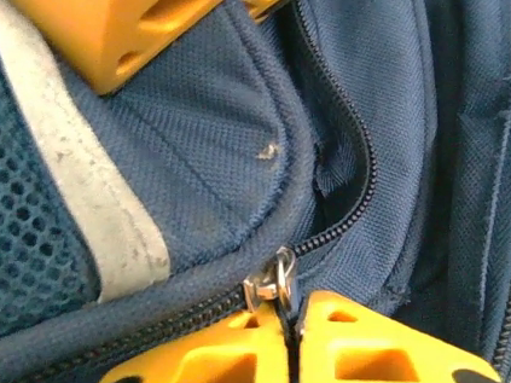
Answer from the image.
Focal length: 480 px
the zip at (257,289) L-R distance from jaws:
0.007 metres left
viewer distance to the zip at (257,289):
0.081 metres
